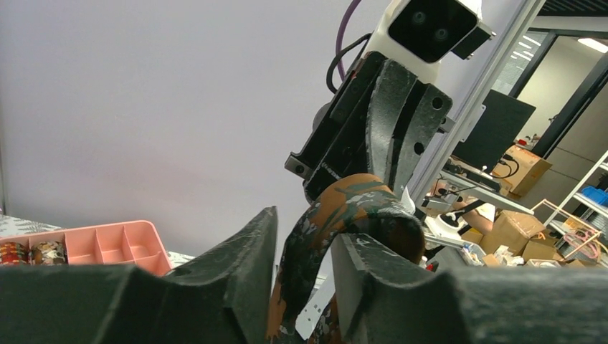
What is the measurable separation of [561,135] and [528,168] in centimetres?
55.2

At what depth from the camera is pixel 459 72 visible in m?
0.728

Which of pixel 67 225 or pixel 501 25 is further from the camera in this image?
pixel 67 225

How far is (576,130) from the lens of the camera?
3.780 meters

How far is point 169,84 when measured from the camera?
684mm

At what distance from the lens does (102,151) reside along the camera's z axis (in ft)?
2.437

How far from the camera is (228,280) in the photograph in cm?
6.3

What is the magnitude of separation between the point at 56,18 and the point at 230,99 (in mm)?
368

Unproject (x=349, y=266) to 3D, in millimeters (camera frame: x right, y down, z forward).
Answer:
(11, 23, 78)

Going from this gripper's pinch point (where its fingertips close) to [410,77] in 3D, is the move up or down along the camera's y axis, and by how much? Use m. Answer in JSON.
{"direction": "up", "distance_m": 0.078}

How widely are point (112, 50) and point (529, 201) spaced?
494.2cm

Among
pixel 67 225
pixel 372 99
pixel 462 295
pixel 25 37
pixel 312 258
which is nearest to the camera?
pixel 462 295

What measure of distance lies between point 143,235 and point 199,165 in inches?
9.27

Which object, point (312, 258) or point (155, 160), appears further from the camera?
point (155, 160)

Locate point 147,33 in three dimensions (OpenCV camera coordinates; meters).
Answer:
(-0.329, -0.295, 0.634)

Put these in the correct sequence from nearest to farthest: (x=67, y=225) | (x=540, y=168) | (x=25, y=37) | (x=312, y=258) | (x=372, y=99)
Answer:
(x=312, y=258) < (x=372, y=99) < (x=25, y=37) < (x=67, y=225) < (x=540, y=168)

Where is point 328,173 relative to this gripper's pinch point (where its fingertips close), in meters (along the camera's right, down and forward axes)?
(0.017, -0.020, 0.048)

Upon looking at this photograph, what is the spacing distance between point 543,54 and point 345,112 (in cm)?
552.1

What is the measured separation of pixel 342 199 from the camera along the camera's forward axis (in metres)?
0.130

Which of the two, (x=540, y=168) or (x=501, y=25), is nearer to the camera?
(x=501, y=25)

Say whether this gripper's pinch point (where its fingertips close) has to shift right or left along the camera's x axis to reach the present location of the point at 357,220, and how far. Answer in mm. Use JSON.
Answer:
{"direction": "right", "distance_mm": 22}

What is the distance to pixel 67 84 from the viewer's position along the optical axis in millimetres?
667

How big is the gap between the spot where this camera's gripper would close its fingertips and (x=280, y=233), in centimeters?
76.5

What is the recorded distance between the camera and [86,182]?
0.775m

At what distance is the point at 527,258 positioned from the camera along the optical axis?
266.8 cm

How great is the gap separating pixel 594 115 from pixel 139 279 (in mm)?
5130

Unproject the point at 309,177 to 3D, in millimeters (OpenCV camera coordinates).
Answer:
(3, 1, 211)
